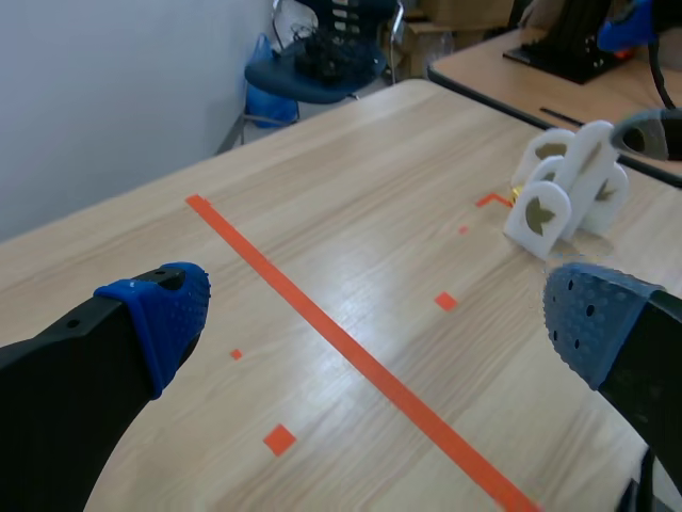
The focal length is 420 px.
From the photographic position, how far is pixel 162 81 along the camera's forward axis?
1381mm

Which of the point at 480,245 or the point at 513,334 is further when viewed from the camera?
the point at 480,245

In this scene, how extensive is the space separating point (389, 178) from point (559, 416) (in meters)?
0.367

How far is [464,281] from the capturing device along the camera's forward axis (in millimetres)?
464

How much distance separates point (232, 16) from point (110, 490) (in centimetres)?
183.1

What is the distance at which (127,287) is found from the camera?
0.087 meters

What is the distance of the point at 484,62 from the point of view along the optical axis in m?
0.911

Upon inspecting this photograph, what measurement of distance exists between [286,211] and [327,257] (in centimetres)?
9.7

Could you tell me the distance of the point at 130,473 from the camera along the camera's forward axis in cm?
31.4

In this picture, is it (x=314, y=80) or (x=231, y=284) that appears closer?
(x=231, y=284)

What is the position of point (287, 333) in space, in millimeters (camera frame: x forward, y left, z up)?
(406, 56, -67)

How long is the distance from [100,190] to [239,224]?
96.8cm

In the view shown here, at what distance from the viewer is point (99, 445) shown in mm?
78

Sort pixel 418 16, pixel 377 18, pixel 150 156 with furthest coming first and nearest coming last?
pixel 418 16 → pixel 377 18 → pixel 150 156

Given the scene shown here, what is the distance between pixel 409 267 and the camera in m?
0.475

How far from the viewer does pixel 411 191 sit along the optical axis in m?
0.575

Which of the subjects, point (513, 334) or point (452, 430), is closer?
point (452, 430)

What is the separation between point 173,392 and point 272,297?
130 millimetres

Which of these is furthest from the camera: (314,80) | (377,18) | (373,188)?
(377,18)

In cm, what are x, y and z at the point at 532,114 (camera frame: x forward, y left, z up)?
(74.4, -33.5, 26.8)

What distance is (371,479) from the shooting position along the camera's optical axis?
1.041ft

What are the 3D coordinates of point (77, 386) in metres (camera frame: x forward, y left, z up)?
(0.072, 0.046, -0.021)

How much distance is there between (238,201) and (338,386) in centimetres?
29.1
